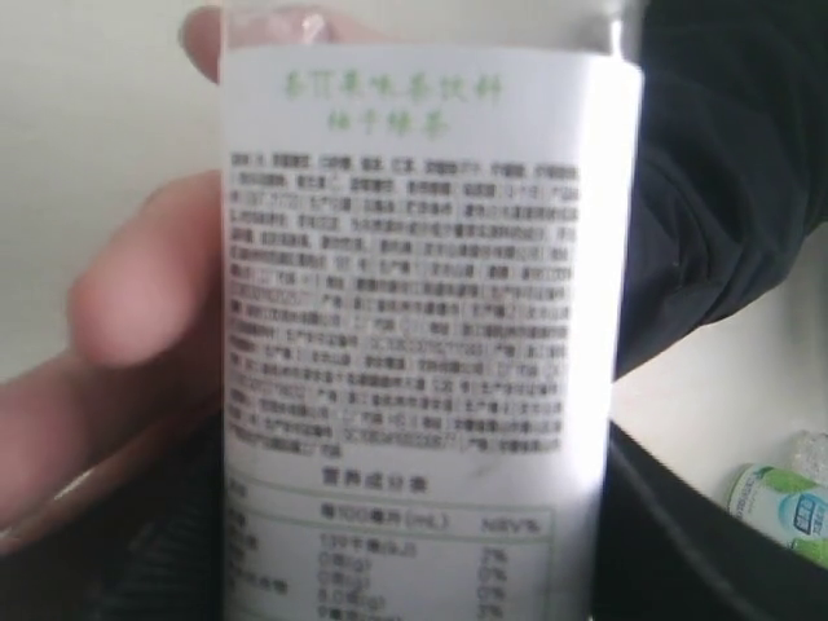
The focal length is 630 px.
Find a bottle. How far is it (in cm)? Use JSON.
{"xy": [430, 174], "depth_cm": 7.7}
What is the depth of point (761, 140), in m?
0.278
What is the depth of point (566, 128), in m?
0.078
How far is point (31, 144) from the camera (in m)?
0.205
